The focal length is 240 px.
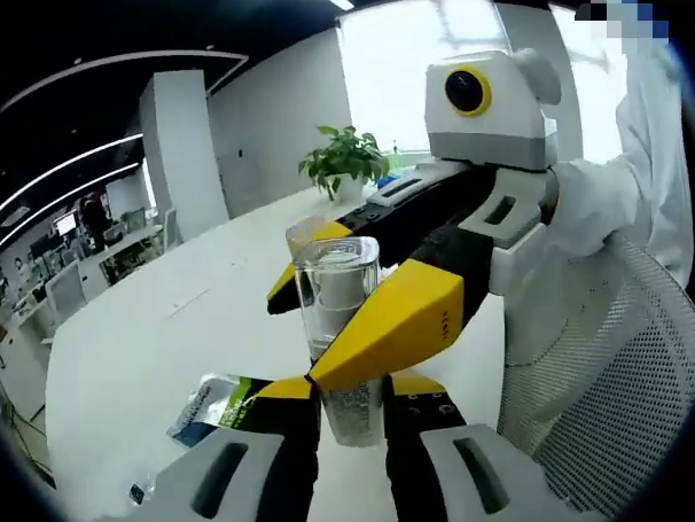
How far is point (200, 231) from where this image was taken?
2.483m

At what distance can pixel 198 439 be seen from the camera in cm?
17.1

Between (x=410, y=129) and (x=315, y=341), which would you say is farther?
(x=410, y=129)

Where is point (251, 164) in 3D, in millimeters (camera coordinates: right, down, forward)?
(-1304, -1316, 2961)

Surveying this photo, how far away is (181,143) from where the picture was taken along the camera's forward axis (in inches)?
81.44

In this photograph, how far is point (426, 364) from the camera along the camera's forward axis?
24.9 centimetres

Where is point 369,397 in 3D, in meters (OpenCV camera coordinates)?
(0.009, 0.054, 0.086)

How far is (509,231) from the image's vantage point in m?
0.070

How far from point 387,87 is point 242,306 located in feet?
8.024

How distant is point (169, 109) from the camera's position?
179.7 centimetres

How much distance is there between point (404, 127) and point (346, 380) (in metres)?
2.494

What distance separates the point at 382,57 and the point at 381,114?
2.135 feet

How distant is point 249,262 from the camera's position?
0.601 m

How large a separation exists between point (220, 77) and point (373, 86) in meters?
2.397

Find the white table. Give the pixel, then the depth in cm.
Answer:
(157, 342), 33.1 cm

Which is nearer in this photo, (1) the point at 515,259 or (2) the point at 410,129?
(1) the point at 515,259

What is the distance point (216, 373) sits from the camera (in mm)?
267

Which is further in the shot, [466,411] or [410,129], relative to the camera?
[410,129]

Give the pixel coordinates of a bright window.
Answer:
[390,69]
